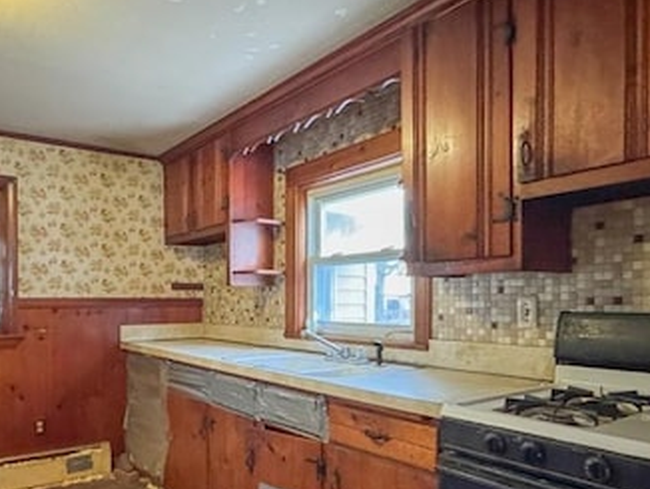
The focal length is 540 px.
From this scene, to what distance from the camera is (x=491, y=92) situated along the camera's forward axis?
1863 millimetres

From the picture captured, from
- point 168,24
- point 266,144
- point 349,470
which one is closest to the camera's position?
point 349,470

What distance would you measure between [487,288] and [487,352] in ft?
0.82

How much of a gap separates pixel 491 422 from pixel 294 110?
1869mm

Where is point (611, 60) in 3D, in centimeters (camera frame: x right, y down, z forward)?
(75, -47, 161)

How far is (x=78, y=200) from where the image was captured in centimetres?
360

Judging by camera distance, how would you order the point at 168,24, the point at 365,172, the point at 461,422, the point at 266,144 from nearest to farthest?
the point at 461,422 → the point at 168,24 → the point at 365,172 → the point at 266,144

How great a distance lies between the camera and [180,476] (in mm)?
2782

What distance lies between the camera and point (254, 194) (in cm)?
327

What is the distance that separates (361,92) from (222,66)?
0.68 meters

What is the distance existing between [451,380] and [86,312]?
262 centimetres

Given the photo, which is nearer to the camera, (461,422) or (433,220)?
(461,422)

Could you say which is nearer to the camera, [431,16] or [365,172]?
[431,16]

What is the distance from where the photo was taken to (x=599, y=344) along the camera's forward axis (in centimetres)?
176

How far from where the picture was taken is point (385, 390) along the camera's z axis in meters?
1.72

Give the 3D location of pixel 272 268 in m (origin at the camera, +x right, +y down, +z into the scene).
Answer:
(-0.34, 0.16, 3.27)

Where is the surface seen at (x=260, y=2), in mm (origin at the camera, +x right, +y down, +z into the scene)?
(-252, -863, 2077)

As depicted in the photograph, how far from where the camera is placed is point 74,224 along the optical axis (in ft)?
11.7

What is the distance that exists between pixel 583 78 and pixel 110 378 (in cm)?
324

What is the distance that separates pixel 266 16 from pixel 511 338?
1.53m

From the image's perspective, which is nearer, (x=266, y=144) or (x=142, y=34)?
(x=142, y=34)

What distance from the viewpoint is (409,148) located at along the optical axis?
2.08 m

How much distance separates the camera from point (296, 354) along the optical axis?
285 centimetres
